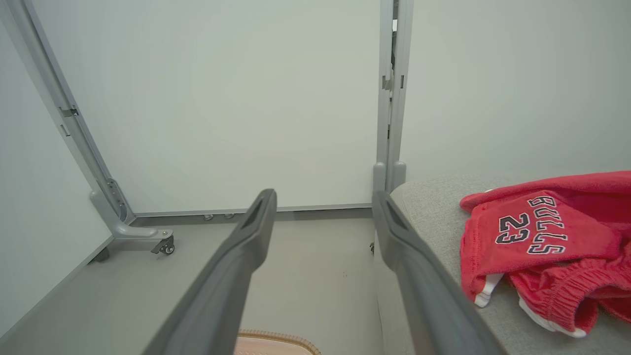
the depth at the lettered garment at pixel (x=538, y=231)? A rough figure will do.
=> 0.21 meters
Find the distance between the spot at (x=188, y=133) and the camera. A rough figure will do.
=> 0.77 meters
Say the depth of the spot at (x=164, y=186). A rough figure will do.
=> 0.87 meters
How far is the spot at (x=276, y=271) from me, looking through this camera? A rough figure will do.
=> 0.72 meters
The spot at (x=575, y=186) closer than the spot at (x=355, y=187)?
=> yes
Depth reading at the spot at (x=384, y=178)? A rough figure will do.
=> 0.80 meters
